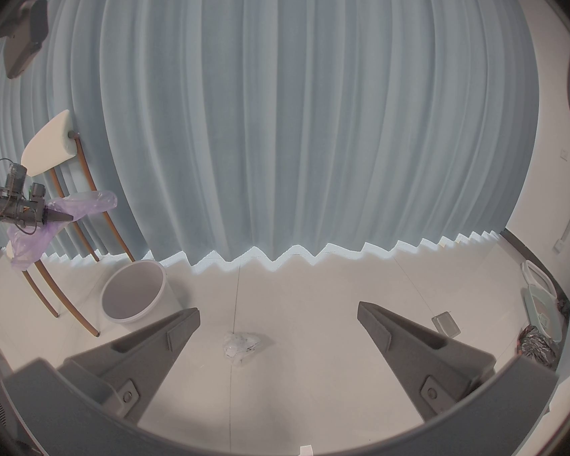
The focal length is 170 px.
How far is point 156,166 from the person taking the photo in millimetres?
463

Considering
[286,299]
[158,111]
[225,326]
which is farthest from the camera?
[286,299]

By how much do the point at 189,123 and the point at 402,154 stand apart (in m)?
0.778

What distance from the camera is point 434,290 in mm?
619

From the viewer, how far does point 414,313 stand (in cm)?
54.6

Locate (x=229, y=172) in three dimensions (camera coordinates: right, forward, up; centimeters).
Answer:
(-18.9, 56.1, 19.0)

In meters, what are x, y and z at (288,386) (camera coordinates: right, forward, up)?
(0.011, 0.386, -0.448)

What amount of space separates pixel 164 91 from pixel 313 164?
562 mm

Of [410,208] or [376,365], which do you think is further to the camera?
[410,208]

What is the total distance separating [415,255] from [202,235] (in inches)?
42.69

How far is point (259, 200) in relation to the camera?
629 mm

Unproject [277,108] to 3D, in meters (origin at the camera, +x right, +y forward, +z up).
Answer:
(-0.022, 0.432, 0.339)

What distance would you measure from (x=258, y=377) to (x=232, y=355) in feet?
0.337

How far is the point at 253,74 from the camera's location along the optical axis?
1.324 ft

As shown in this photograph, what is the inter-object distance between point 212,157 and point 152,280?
458 millimetres

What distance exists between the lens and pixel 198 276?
0.715m

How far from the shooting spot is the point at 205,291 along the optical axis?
0.650m

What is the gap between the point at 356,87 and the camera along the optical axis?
0.434m

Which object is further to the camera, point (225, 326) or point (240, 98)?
point (225, 326)

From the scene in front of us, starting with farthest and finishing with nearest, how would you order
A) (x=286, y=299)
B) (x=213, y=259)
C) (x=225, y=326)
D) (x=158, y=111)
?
1. (x=213, y=259)
2. (x=286, y=299)
3. (x=225, y=326)
4. (x=158, y=111)

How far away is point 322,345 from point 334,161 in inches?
23.87

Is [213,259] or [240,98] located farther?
[213,259]

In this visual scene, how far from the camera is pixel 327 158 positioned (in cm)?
54.7
